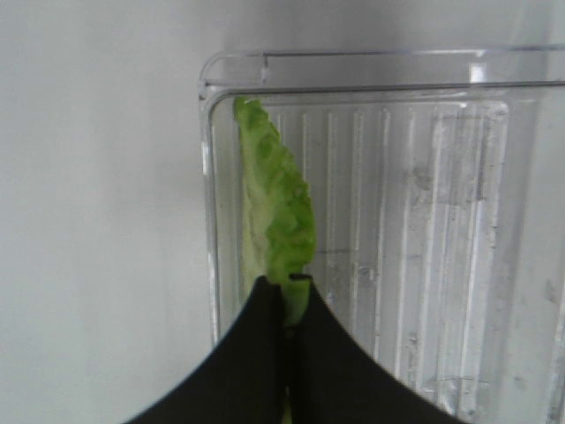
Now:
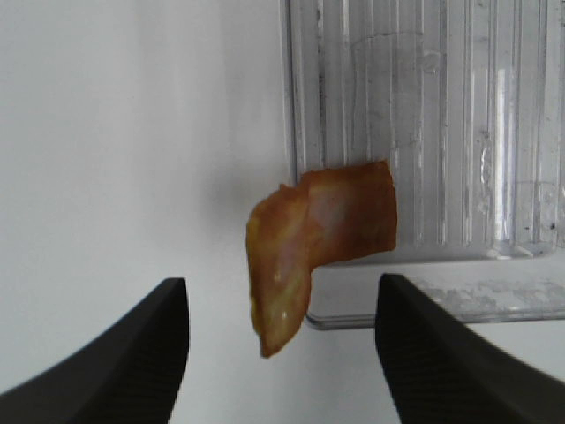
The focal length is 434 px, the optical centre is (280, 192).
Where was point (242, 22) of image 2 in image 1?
[180, 238]
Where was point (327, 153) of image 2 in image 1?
hidden
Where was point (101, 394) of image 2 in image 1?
on the gripper
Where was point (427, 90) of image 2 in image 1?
[360, 301]
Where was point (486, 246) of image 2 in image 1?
out of view
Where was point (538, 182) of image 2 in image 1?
[459, 381]
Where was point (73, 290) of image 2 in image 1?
out of view
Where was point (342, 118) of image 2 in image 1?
hidden
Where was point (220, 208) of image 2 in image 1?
hidden
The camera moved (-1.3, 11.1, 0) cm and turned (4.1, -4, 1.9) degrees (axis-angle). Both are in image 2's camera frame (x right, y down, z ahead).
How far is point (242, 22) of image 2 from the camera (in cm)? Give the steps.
In image 1: (180, 238)
Lens distortion: small
With the camera's turn undone = (180, 238) rotated by (-4.1, 4, -1.9) degrees = (213, 272)
Parallax in y = 272 - 22 = 250 px
Pixels from centre = 272 - 192 = 80 px
Depth = (focal length × move down - pixels from centre × move ahead) / parallax = (434 × 11.1 - 80 × 0) / 250 = (4817.4 - 0) / 250 = 4817.4 / 250 = 19.3 cm
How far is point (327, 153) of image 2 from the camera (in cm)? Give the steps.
In image 1: hidden, so can't triangulate
Depth ≈ 20.3 cm
